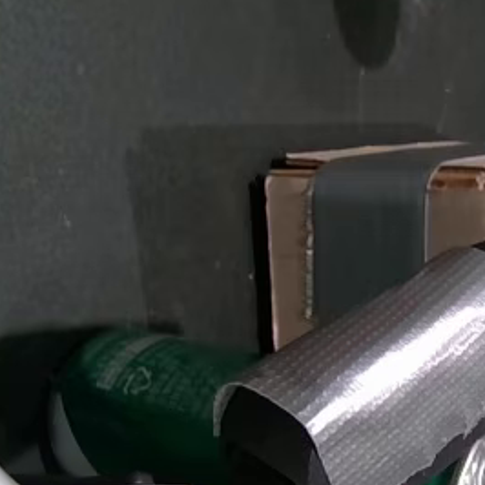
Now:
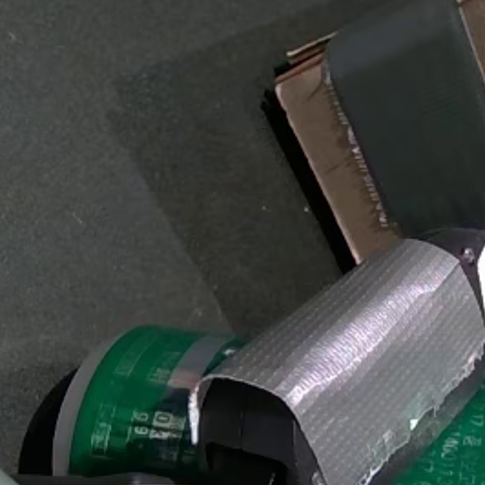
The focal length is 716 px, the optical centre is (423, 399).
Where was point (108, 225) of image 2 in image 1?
[88, 234]
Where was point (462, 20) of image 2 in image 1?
[425, 203]
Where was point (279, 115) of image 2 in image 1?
[260, 199]
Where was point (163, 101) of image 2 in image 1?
[173, 155]
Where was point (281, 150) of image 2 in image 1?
[250, 224]
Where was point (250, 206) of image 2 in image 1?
[207, 259]
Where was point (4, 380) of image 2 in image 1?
out of view
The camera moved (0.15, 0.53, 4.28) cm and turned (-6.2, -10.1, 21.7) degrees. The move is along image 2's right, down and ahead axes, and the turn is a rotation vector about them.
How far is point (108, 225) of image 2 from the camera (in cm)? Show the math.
Same point in image 1: (88, 234)
Lens distortion: small
Corrected for the turn = (88, 234) rotated by (6.2, 10.1, -21.7) degrees = (175, 274)
Disparity in x = 175 - 108 = 67 px
Pixels from centre = 175 - 423 = -248 px
Depth = (focal length · move right - pixels from centre · move ahead) / disparity = (716 · 0.15 - (-248) · 4.28) / 67 = (107.4 - (-1061.44)) / 67 = 1168.84 / 67 = 17.4 cm
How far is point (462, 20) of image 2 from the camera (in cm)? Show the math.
Same point in image 1: (425, 203)
Lens distortion: small
Corrected for the turn = (425, 203) rotated by (6.2, 10.1, -21.7) degrees = (460, 107)
Disparity in y = 107 - 20 = 87 px
Pixels from centre = 107 - 399 = -292 px
Depth = (focal length · move down - pixels from centre · move ahead) / disparity = (716 · 0.53 - (-292) · 4.28) / 87 = (379.48 - (-1249.76)) / 87 = 1629.24 / 87 = 18.7 cm
